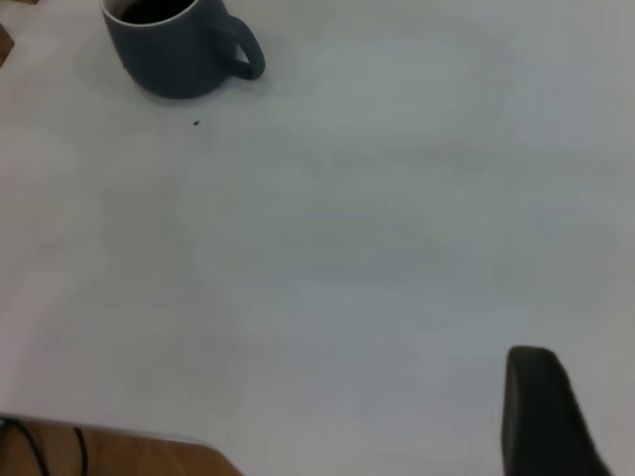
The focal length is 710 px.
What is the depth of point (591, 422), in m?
0.409
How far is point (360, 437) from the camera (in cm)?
40.9
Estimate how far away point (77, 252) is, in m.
0.471
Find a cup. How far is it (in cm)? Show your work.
Pixel: (168, 32)
Edge pixels: (123, 65), (221, 0)
Span in pixels = √((221 − 123)² + (65 − 0)²) = 118 px
Physical span ≈ 8.3 cm
Distance from the camera = focal length × physical span ÷ span in pixels = 710 × 8.3 ÷ 118 = 49.9 cm
